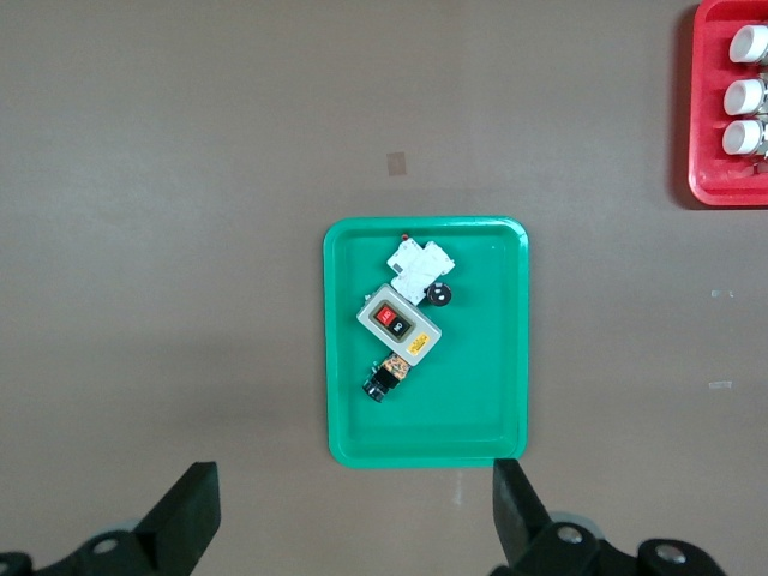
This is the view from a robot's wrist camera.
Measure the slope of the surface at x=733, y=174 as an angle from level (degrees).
3°
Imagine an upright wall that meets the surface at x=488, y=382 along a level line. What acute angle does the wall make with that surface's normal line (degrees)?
1°
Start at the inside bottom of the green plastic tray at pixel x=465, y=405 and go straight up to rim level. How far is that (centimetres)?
2.6 cm
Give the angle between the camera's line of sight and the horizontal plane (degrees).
86°
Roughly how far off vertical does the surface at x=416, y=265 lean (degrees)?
87°
